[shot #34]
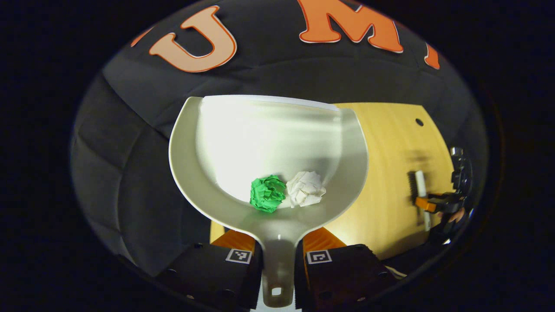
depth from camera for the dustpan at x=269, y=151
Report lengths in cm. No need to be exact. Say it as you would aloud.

sixteen centimetres

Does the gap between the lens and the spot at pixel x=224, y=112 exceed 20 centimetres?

nope

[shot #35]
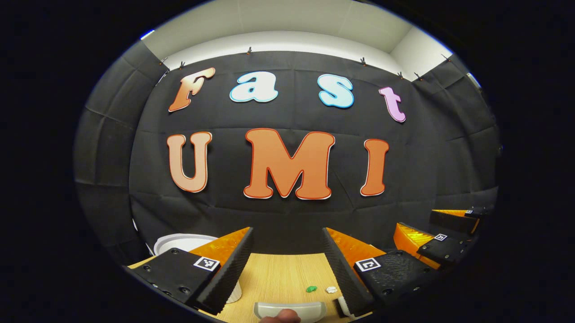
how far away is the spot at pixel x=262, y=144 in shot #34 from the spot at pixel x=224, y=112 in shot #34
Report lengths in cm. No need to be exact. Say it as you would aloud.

six centimetres

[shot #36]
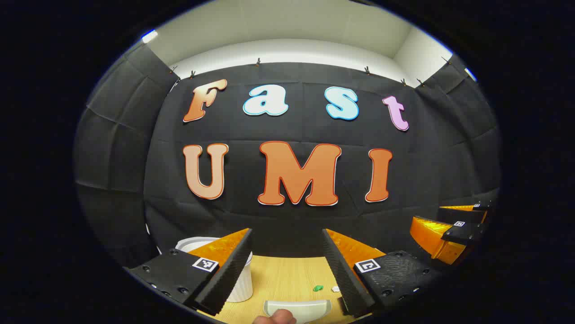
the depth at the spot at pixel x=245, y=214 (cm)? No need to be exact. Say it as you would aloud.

sixty-five centimetres

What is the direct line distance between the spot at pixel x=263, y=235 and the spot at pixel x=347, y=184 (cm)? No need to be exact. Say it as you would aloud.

fifty-two centimetres

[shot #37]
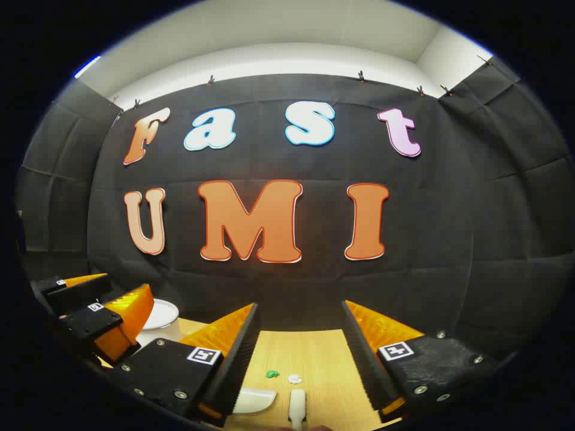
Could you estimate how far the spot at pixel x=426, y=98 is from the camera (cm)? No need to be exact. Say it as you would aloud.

sixty-three centimetres

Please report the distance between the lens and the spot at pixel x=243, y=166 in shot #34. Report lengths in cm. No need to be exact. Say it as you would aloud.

fifteen centimetres

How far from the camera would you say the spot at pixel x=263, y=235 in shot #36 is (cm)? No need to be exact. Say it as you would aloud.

sixty-five centimetres

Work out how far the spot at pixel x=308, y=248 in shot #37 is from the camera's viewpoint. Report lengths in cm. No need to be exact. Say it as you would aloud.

sixty-two centimetres

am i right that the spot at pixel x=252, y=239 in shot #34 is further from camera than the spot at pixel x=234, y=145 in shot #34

nope

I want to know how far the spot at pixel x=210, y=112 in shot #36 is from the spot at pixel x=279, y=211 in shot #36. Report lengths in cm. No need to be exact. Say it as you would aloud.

seventy-three centimetres

